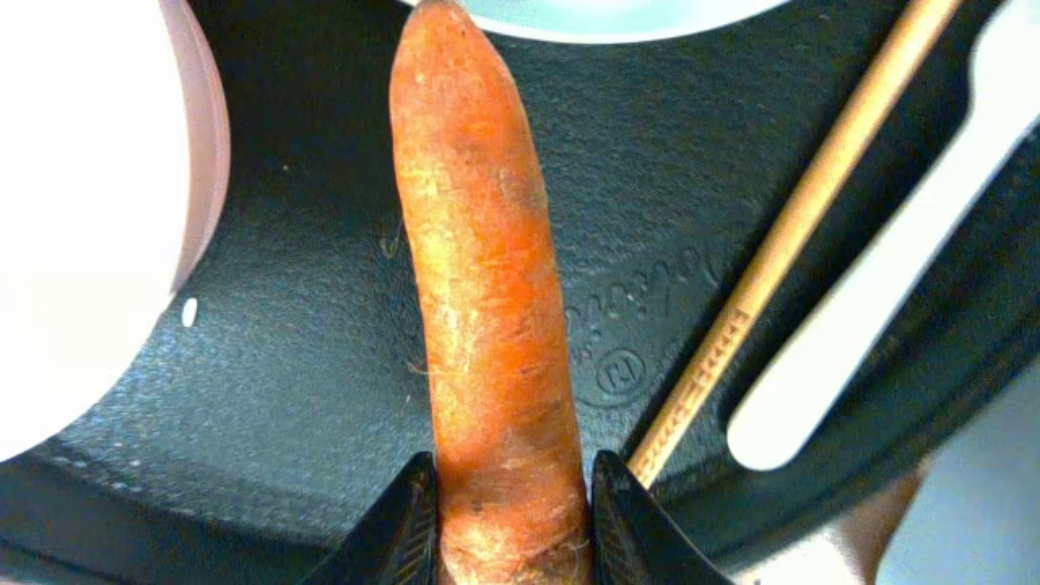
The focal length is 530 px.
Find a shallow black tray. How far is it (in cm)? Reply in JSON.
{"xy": [225, 463], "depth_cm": 14.1}
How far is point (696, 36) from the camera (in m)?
0.123
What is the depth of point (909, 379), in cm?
14.6
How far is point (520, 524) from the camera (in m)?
0.078
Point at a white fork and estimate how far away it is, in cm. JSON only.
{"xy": [797, 390], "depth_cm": 14.3}
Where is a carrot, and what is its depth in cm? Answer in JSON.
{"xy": [472, 186], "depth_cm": 7.5}
